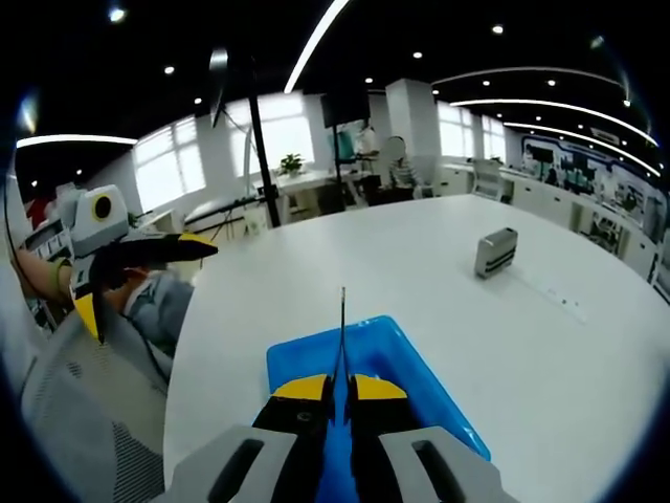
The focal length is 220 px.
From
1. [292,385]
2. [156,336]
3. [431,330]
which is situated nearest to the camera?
[292,385]

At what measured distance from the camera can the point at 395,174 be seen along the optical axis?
2.003 m

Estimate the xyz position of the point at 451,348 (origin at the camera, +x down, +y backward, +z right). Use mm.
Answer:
(91, -216, 129)

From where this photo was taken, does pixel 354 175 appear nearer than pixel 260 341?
No

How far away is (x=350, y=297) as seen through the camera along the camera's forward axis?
12.88 inches

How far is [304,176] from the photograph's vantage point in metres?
2.482

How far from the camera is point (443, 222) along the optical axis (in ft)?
1.877

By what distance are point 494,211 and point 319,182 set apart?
5.258 ft

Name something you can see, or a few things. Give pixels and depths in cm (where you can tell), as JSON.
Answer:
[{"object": "tweezers", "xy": [342, 330]}, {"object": "container", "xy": [393, 362], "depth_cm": 19.7}]

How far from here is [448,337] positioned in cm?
23.0

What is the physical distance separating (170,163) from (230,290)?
4320mm

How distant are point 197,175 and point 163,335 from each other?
12.448ft

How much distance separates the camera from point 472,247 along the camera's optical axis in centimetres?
42.2

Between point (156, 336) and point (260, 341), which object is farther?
point (156, 336)

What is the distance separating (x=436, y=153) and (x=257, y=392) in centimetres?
443.3

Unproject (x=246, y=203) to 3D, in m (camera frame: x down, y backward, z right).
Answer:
(-0.211, -0.659, -0.300)

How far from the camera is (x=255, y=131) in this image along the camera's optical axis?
67.3cm

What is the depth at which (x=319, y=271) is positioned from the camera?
0.401m
